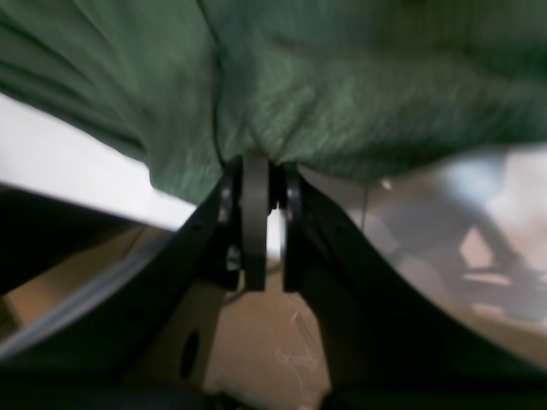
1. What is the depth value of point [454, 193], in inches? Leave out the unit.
5.8
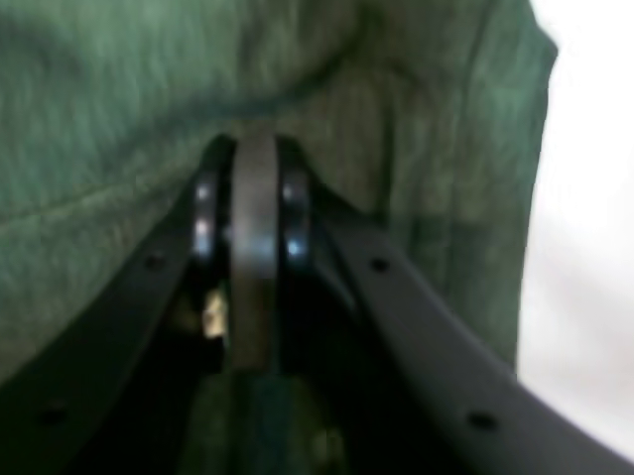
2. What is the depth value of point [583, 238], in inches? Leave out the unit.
4.9
